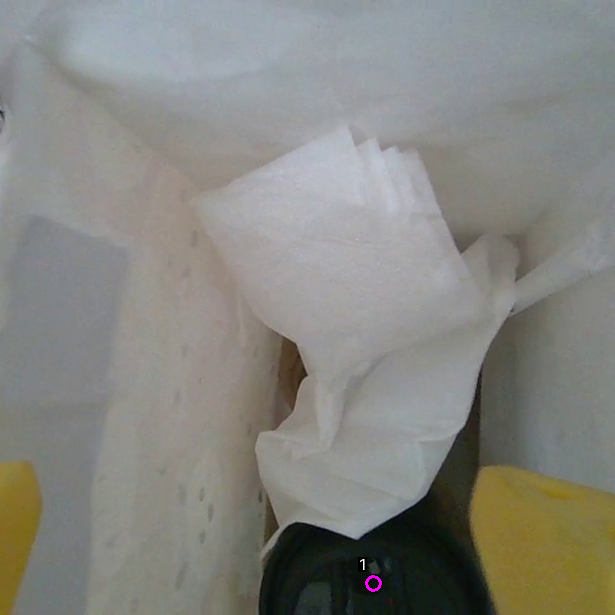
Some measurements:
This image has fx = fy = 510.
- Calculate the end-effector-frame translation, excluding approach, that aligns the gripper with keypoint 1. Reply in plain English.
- To center keypoint 1 on the tool axis, the gripper moves 46 millimetres right and 109 millimetres down.
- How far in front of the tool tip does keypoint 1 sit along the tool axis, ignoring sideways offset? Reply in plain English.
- Depth-wise, along the approach, keypoint 1 lies in front of the fingers by 56 millimetres.
